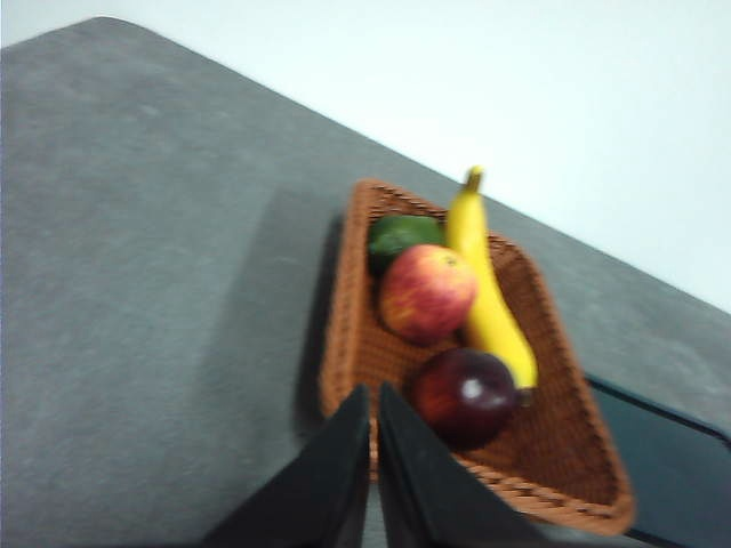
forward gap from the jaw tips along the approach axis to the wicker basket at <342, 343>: 6 in
